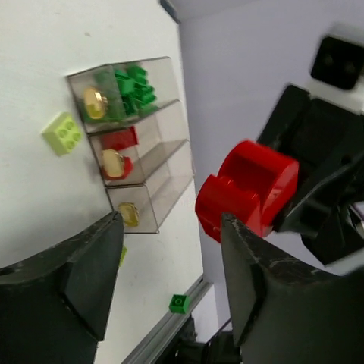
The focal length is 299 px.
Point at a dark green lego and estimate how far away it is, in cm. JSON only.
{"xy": [178, 304], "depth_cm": 59.4}
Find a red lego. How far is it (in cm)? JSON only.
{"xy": [248, 190], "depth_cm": 15.7}
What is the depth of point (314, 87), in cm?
25.4
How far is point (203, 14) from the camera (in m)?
0.808
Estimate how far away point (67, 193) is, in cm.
36.3
